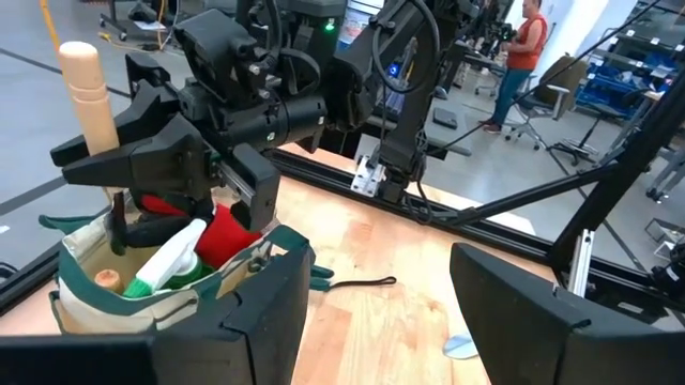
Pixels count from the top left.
the bag at column 91, row 310 left-right relation to gripper - left
Image-frame vertical shift to point the jaws at the bag at column 91, row 310 - down
